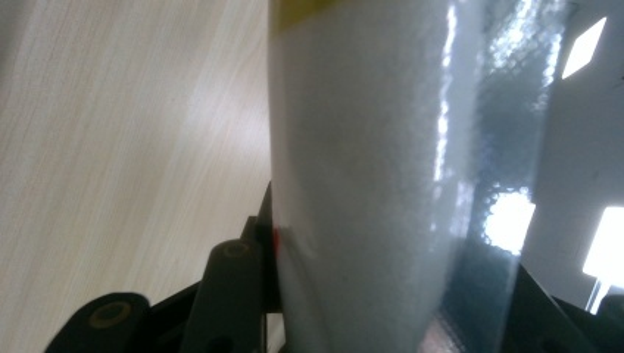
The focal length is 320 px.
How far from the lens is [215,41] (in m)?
0.27

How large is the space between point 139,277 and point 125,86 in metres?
0.16

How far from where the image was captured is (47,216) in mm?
181

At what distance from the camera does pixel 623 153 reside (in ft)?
2.80

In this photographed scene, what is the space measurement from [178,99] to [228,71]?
6.7cm

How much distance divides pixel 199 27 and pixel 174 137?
0.09 meters

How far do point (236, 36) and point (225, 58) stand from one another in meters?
0.02

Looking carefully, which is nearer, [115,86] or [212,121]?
[115,86]

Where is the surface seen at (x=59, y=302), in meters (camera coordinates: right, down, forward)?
(-0.166, 0.083, 0.209)

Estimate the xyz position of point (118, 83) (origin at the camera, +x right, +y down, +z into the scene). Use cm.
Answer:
(-11.8, -5.7, 19.4)

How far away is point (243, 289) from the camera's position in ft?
0.21

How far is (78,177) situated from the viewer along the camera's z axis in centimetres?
19.1

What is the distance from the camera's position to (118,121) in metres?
0.20

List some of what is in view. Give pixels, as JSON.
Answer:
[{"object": "bag", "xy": [368, 183]}]

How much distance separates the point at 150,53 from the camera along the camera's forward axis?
0.21 m

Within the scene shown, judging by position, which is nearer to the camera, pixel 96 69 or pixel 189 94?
pixel 96 69

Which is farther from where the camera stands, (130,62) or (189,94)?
(189,94)

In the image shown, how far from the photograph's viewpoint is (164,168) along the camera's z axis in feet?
0.86
